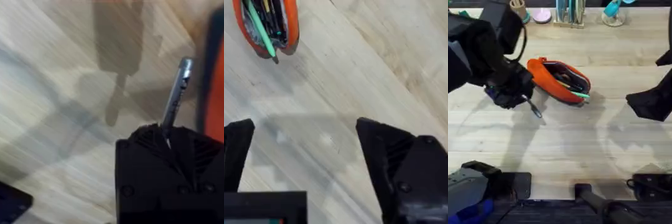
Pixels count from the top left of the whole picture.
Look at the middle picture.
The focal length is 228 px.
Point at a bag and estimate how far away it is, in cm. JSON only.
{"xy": [287, 25], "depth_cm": 33.4}
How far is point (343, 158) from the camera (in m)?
0.433
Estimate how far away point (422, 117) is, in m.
0.448
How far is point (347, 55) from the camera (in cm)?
42.7
